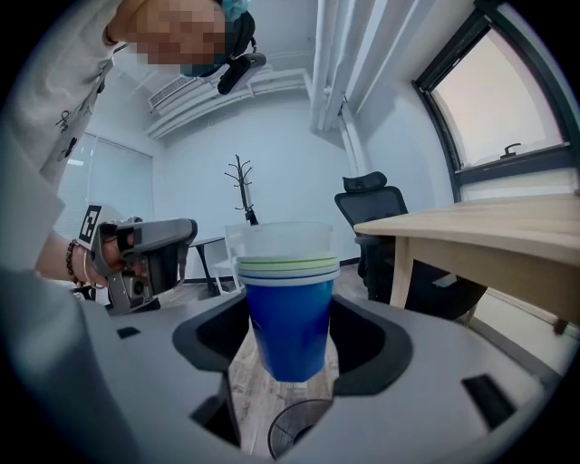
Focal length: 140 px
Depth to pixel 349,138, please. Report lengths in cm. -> In this image, the depth of pixel 349,138 is roughly 130.9 cm.
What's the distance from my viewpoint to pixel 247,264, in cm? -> The estimated depth of pixel 247,264 from the camera is 7.4 cm.
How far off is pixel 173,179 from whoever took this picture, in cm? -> Looking through the camera, pixel 173,179 is about 184.9 cm away.
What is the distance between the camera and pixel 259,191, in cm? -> Measured from the camera, pixel 259,191 is 179.4 cm away.
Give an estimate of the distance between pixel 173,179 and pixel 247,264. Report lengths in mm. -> A straight line from pixel 173,179 to pixel 247,264 would be 2767 mm long.
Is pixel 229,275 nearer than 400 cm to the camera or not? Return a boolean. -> True
